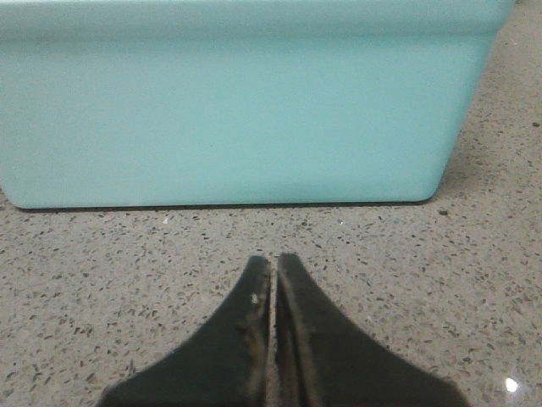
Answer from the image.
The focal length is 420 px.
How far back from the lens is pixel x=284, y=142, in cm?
18.8
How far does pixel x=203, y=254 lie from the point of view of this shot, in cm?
19.2
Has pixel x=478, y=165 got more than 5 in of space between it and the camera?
yes
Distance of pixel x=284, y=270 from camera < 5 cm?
no
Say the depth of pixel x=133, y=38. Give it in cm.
15.7
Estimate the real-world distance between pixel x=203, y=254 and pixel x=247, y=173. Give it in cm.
4.3
